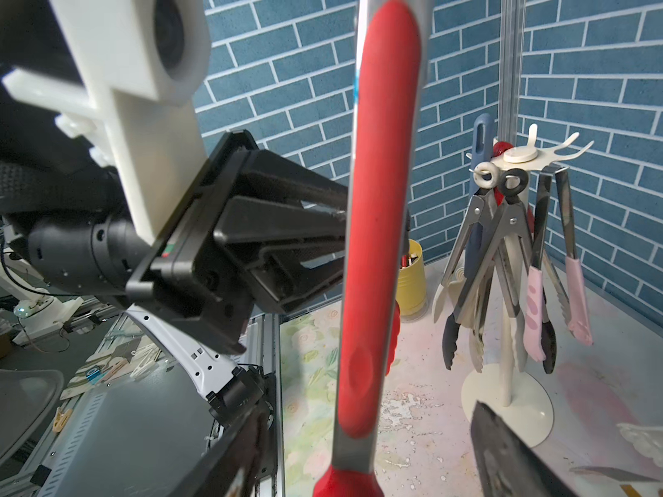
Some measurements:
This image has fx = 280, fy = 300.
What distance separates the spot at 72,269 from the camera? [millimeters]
168
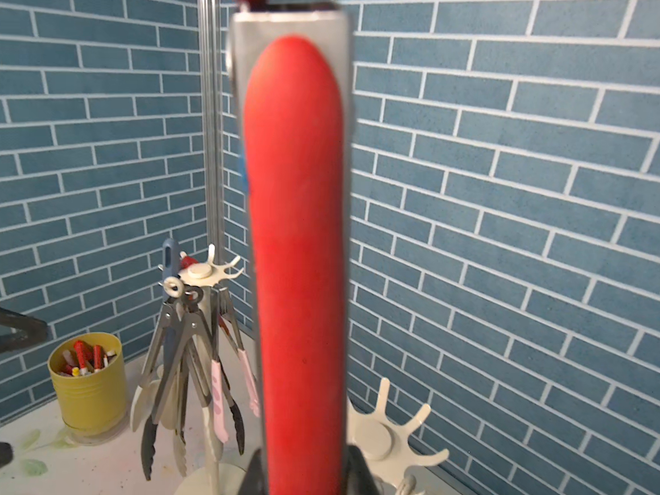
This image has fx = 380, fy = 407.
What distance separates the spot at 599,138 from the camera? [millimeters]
489
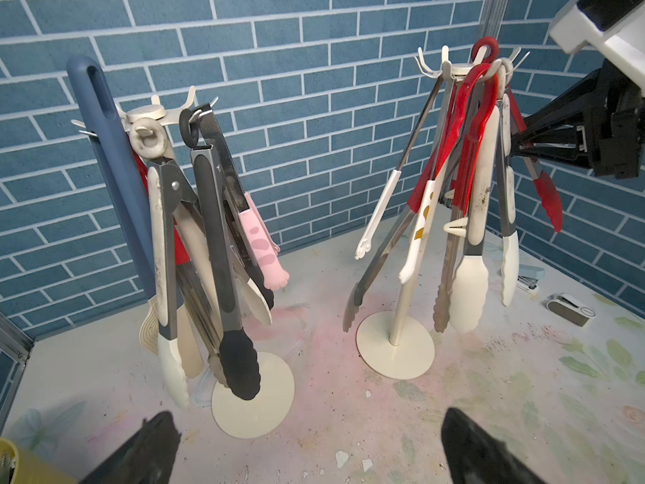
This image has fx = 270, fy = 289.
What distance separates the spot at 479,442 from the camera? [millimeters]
73
